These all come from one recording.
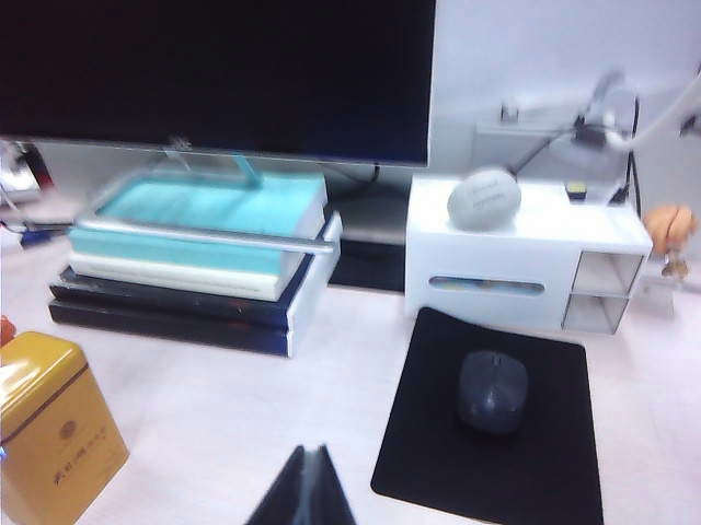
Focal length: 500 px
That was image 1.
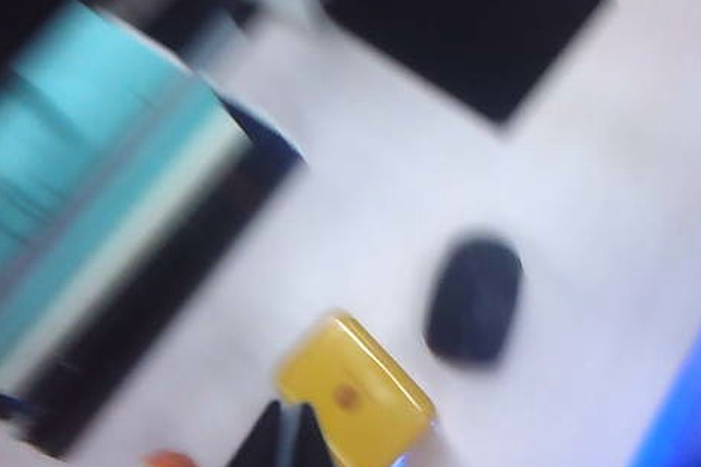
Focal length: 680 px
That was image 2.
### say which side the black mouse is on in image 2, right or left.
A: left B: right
B

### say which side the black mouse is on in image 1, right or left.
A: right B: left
A

